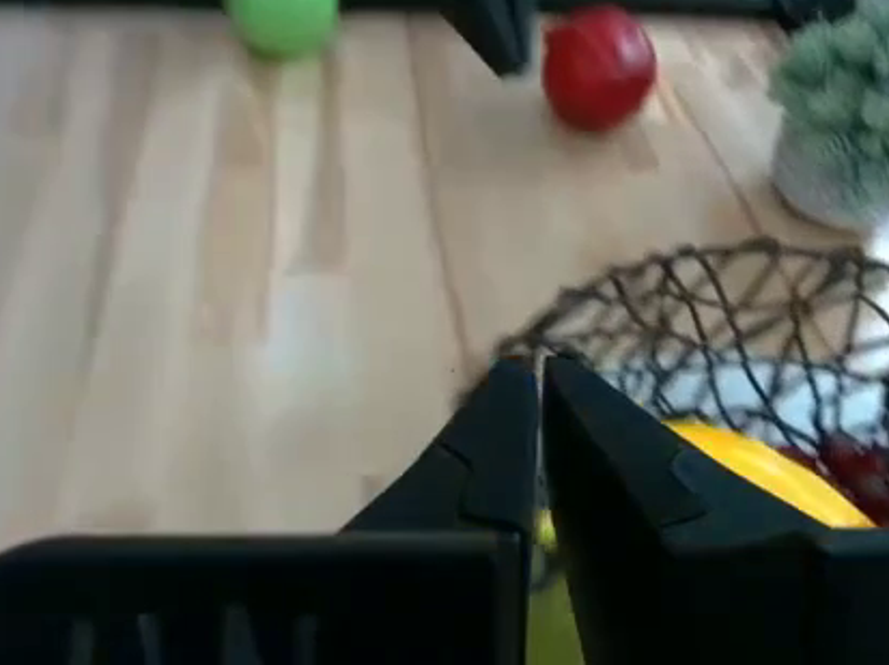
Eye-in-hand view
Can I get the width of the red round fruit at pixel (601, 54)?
7.6 cm
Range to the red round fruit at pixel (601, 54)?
46.7 cm
